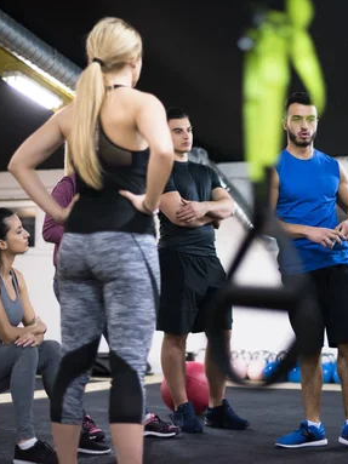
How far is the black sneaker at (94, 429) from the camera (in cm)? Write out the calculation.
Opposite edges: (83, 416), (104, 440)
Real size across the line of sight ≈ 11.5 cm
Size in the image = sqrt((104 - 83)^2 + (440 - 416)^2) = 32 px
Focal length ≈ 840 px
Distance = focal length * real size / size in the image = 840 * 11.5 / 32 = 301.9 cm
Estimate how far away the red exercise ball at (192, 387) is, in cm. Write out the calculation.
Opposite edges: (196, 361), (197, 415)
Real size across the line of sight ≈ 24.2 cm
Size in the image = sqrt((197 - 196)^2 + (415 - 361)^2) = 54 px
Distance = focal length * real size / size in the image = 840 * 24.2 / 54 = 376.4 cm
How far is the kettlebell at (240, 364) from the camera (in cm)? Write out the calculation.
Opposite edges: (242, 350), (242, 378)
Real size across the line of sight ≈ 25.4 cm
Size in the image = 378 - 350 = 28 px
Distance = focal length * real size / size in the image = 840 * 25.4 / 28 = 762.0 cm
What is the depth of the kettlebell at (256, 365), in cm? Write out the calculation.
Opposite edges: (260, 353), (253, 381)
Real size across the line of sight ≈ 24.7 cm
Size in the image = sqrt((260 - 253)^2 + (381 - 353)^2) = 29 px
Distance = focal length * real size / size in the image = 840 * 24.7 / 29 = 715.4 cm
